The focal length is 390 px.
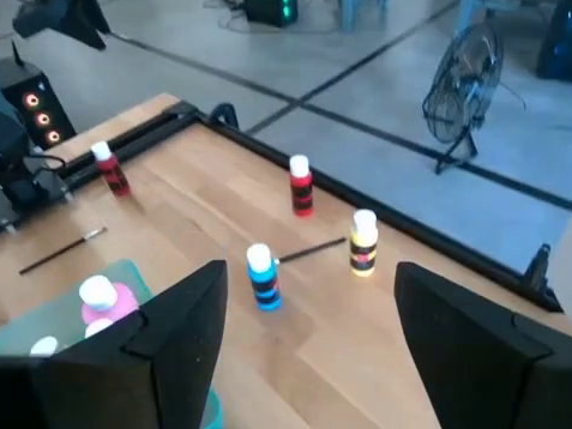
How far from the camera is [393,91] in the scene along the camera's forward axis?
8.159 ft

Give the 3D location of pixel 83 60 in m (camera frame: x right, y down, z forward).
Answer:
(-1.814, -1.381, 3.426)

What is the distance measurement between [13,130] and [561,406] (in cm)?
75.9

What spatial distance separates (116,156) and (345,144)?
1.553m

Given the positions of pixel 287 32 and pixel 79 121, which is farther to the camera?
pixel 287 32

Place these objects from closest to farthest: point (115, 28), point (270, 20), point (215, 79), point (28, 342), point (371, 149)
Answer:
point (28, 342), point (371, 149), point (215, 79), point (270, 20), point (115, 28)

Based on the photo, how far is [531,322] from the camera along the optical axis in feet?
0.238

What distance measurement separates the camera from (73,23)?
47.1 centimetres

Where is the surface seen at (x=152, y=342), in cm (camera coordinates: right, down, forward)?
(-2.1, 2.1, 6.2)

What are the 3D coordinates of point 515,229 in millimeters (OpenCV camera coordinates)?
(948, 61, 1624)

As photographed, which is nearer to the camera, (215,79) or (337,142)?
(337,142)

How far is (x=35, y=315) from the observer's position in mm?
469

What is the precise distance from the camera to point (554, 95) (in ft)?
7.462

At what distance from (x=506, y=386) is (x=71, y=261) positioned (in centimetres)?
65.7

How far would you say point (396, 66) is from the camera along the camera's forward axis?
2.736m

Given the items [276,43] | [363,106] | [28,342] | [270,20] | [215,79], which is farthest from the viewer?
[270,20]

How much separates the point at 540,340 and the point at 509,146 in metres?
2.249

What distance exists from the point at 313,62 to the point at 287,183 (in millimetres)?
2485

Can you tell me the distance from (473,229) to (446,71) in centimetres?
86.5

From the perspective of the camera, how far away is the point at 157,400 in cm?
6.0

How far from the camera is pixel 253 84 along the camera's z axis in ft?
9.068

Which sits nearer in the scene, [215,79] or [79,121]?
[79,121]

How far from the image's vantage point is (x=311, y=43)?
3170mm
